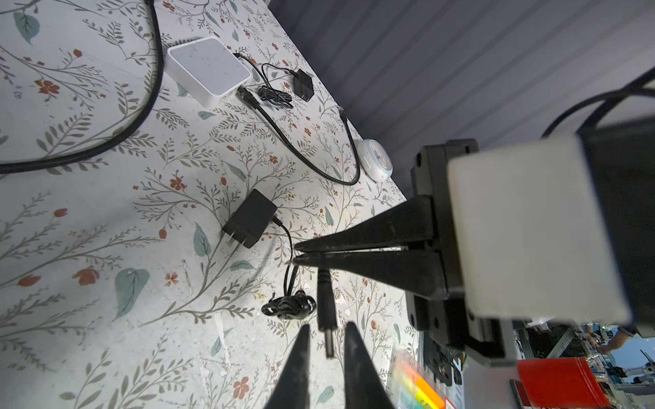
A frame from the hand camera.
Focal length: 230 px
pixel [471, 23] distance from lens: 47.1 centimeters
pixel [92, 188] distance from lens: 17.9 centimeters
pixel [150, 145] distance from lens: 22.5 centimeters
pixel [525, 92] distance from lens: 48.8 centimeters
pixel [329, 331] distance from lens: 9.2 centimeters
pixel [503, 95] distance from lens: 50.3 centimeters
